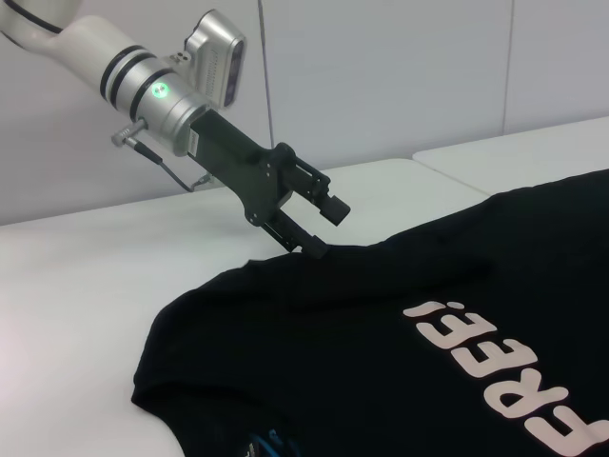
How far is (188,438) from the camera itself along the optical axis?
34.2 centimetres

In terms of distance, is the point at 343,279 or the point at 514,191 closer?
the point at 343,279

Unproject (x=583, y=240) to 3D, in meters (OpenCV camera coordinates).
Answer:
(0.259, 0.009, 0.551)

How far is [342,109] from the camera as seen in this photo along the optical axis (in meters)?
0.814

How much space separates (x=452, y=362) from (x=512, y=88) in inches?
24.94

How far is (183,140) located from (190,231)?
16.4 cm

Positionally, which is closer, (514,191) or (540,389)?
(540,389)

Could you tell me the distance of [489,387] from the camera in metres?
0.366

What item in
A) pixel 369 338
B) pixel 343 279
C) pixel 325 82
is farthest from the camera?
pixel 325 82

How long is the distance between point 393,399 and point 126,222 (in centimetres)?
43.8

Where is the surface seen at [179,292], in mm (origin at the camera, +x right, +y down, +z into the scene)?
(-117, 56, 519)

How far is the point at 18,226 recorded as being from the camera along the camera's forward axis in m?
0.693

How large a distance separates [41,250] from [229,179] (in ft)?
0.836

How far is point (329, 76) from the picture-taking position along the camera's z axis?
2.590 ft

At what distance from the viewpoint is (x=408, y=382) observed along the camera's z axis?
1.235 feet

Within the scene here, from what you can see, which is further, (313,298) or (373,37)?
(373,37)

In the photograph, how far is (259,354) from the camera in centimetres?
41.1

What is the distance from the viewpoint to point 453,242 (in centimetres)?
56.4

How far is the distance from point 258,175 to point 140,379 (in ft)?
0.631

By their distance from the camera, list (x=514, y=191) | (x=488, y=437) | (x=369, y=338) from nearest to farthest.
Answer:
(x=488, y=437) → (x=369, y=338) → (x=514, y=191)

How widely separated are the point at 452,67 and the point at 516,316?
20.22 inches

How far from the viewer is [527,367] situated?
0.383 m

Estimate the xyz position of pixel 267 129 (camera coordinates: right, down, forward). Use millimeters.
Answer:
(-57, -137, 787)
